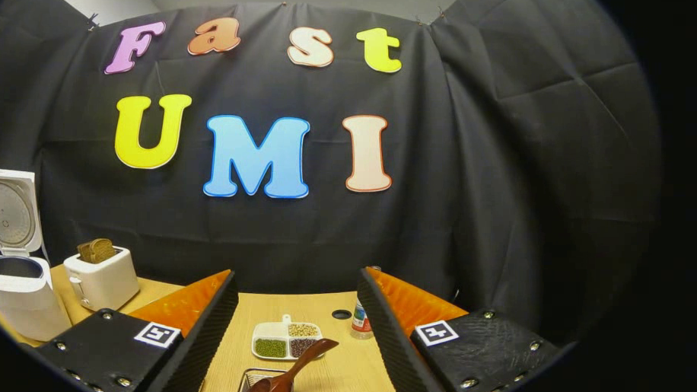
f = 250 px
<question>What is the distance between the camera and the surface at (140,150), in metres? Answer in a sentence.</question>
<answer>From the viewpoint of this photo, the surface at (140,150) is 0.617 m away.</answer>
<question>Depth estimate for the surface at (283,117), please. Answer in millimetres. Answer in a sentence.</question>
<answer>From the viewpoint of this photo, the surface at (283,117) is 775 mm away.</answer>
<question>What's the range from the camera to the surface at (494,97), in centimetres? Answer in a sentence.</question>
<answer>The z-distance from the camera to the surface at (494,97) is 72.1 cm.</answer>
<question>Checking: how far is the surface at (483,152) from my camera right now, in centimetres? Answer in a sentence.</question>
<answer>In this image, the depth of the surface at (483,152) is roughly 75.8 cm.</answer>
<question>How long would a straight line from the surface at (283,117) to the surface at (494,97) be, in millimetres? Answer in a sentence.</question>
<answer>The surface at (494,97) lies at a distance from the surface at (283,117) of about 783 mm.</answer>
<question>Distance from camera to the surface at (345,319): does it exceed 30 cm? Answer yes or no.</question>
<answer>Yes</answer>
